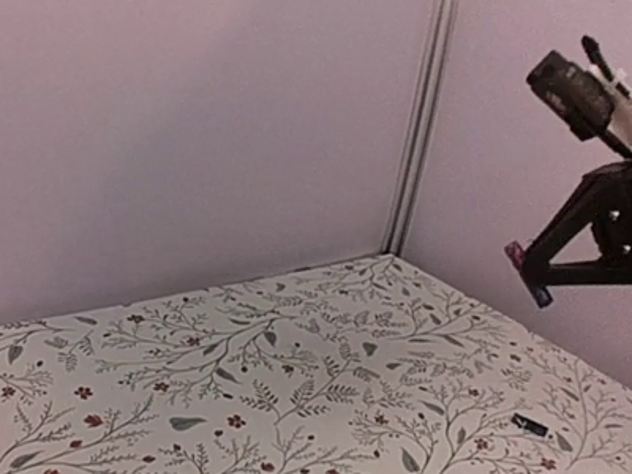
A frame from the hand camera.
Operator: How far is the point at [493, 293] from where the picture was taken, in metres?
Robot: 0.86m
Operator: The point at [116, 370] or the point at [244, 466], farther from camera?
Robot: the point at [116, 370]
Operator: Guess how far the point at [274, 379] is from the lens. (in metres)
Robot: 0.53m
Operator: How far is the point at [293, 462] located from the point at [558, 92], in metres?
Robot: 0.34m
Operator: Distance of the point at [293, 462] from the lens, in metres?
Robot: 0.43m
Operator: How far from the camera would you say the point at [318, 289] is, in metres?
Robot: 0.75m
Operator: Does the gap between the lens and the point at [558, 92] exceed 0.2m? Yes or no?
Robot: yes
